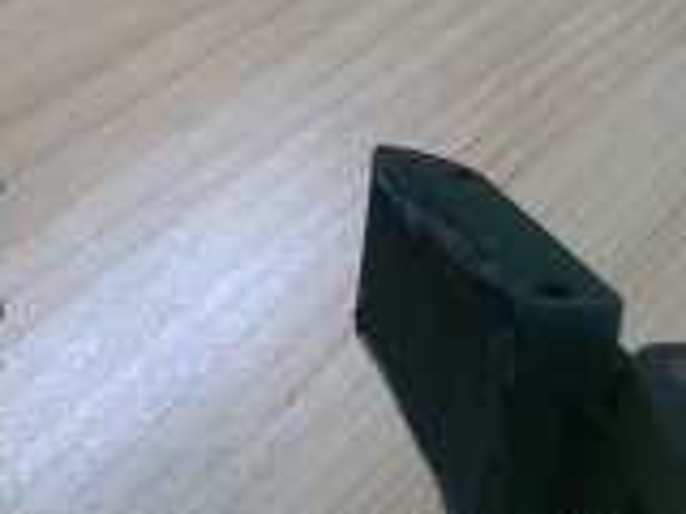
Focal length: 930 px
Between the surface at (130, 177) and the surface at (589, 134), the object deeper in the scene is the surface at (589, 134).
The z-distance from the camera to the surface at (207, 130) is 189 millimetres.
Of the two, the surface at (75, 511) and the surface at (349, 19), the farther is the surface at (349, 19).
